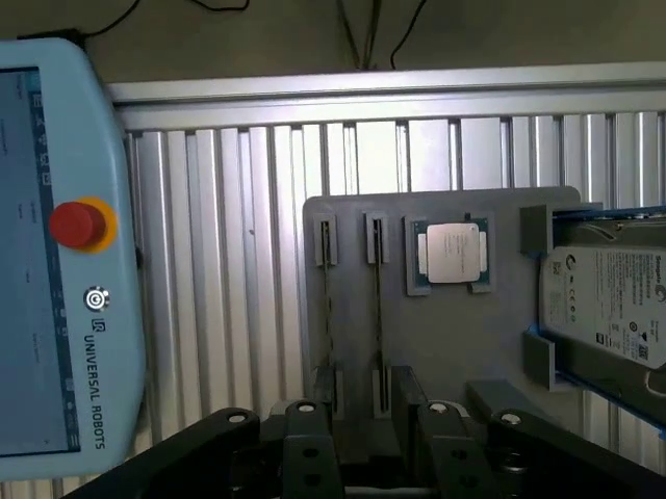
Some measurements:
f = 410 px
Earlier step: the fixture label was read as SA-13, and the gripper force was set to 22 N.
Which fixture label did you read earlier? The fixture label read earlier was SA-13.
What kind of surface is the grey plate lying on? A grooved silver metal tabletop
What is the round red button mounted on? The pale blue control pendant
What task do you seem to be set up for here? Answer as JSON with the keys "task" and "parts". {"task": "handling computer parts", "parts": ["processor", "memory sticks", "hard drive"]}
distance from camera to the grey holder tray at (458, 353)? 12.1 inches
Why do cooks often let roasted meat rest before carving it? Resting helps the meat hold on to its juices when it is cut.
